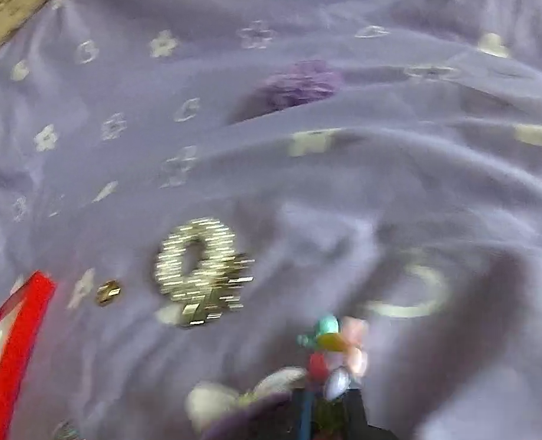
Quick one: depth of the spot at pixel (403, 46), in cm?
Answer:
35.7 centimetres.
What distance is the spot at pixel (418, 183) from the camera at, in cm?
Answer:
17.7 centimetres.
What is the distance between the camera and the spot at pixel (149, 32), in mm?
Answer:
473 millimetres.
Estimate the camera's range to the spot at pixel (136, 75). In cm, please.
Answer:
49.7 centimetres.
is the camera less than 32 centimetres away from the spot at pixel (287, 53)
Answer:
Nope.
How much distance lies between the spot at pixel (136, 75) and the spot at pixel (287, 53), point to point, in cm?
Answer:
23.2 centimetres.
